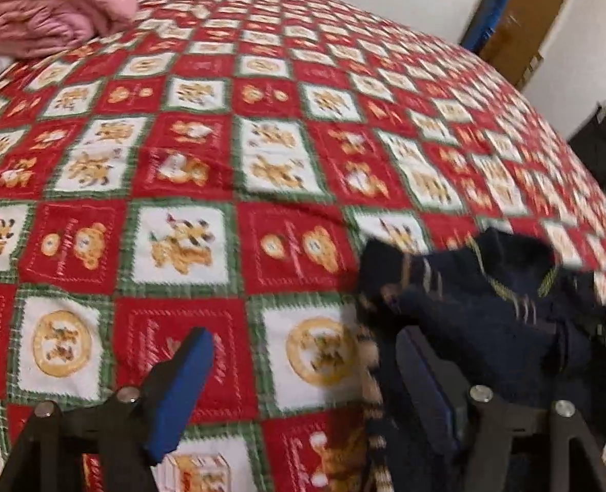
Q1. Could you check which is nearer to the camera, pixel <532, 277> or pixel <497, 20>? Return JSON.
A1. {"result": "pixel <532, 277>"}

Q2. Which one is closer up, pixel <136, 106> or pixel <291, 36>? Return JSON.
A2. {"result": "pixel <136, 106>"}

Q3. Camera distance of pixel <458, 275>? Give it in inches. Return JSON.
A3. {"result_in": 10.5}

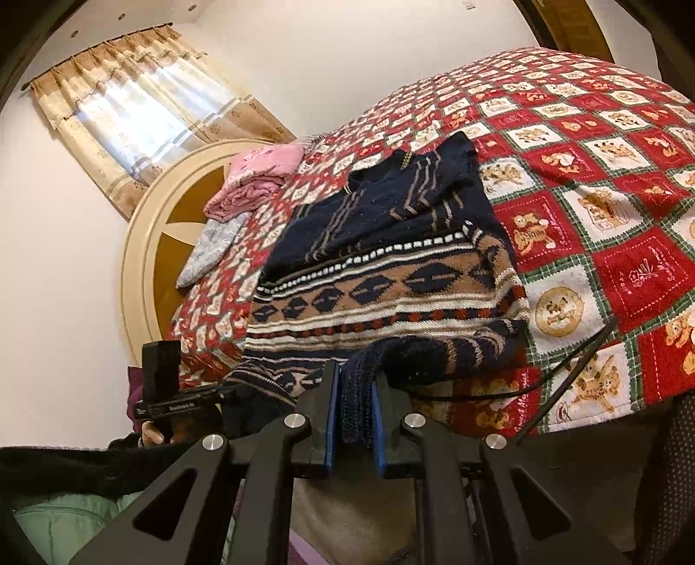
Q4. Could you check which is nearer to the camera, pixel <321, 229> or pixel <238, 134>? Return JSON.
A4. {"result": "pixel <321, 229>"}

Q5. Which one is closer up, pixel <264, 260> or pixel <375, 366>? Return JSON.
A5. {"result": "pixel <375, 366>"}

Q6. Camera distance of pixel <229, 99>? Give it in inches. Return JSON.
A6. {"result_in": 56.6}

